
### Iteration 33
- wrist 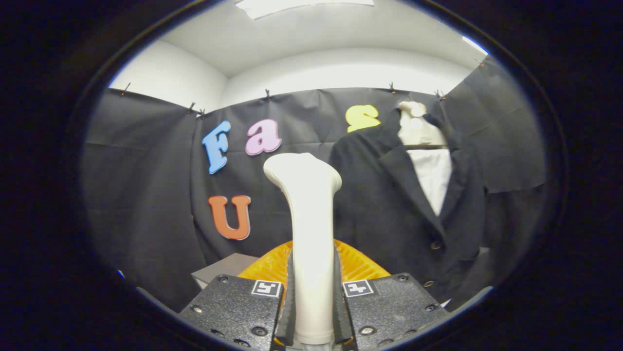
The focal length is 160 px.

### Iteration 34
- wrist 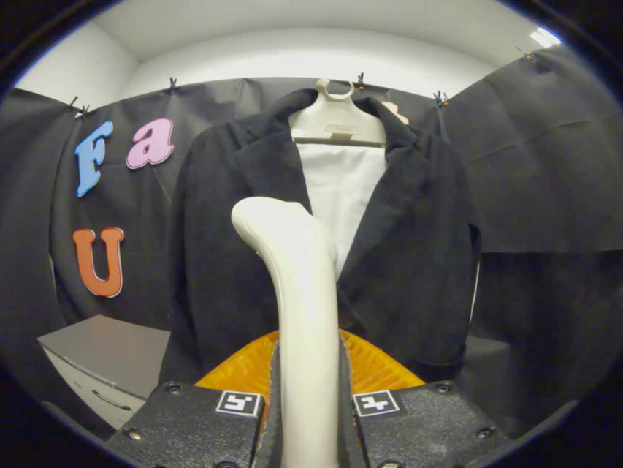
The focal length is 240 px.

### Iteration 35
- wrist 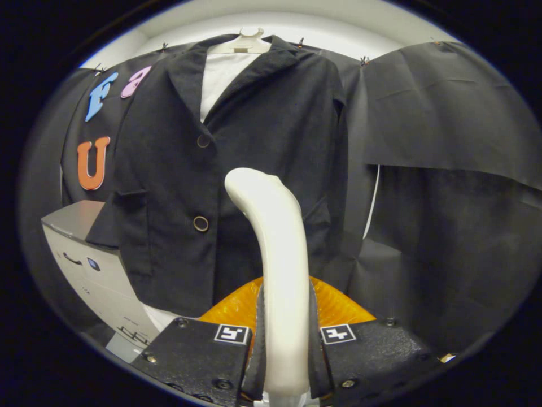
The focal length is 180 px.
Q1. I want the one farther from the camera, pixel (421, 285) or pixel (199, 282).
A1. Pixel (421, 285) is farther.

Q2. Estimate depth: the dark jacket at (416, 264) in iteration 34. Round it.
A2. Around 0.24 m.

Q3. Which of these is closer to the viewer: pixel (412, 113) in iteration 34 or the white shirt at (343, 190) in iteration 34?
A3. The white shirt at (343, 190) in iteration 34, by the look of it.

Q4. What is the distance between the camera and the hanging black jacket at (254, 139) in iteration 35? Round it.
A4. It's 0.23 m away.

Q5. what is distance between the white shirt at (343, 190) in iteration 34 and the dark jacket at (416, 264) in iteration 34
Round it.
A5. Looks like 0.12 m.

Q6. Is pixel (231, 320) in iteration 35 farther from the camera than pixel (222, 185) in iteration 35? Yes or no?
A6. No.

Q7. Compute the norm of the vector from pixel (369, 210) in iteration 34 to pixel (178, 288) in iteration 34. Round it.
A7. Best guess: 0.26 m.

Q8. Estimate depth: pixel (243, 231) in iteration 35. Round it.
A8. It's roughly 0.24 m from the lens.

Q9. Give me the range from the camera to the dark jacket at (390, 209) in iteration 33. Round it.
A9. The depth is 0.25 m.

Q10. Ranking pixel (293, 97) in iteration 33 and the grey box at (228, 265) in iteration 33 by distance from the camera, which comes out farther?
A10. Pixel (293, 97) in iteration 33, it's more distant.

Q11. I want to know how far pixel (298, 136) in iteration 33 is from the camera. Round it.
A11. 0.75 m.

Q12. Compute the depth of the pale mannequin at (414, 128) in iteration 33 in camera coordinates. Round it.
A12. Its depth is about 0.29 m.

